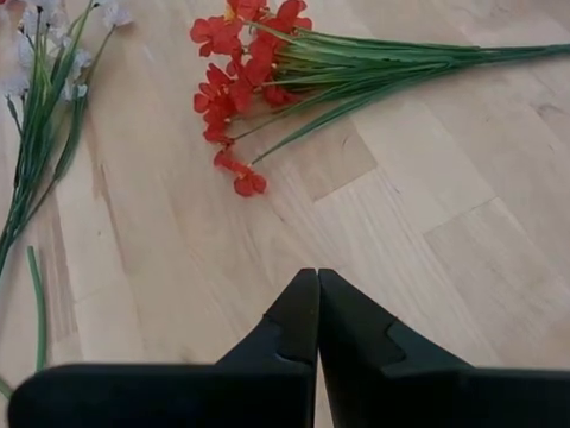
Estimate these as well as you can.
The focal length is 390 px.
Compare the depth of the spot at (526, 155) and the spot at (81, 67); which is closer to the camera? -> The spot at (526, 155)
Next: the spot at (410, 92) or the spot at (83, 96), which is closer to the camera? -> The spot at (410, 92)
What's the camera's distance to the spot at (507, 61)? (Unit: centimeters) -> 24.5cm
How far would I have to move to get from the spot at (81, 67) to the spot at (83, 96) in a straight line? (Unit: centimeters) -> 2.9cm
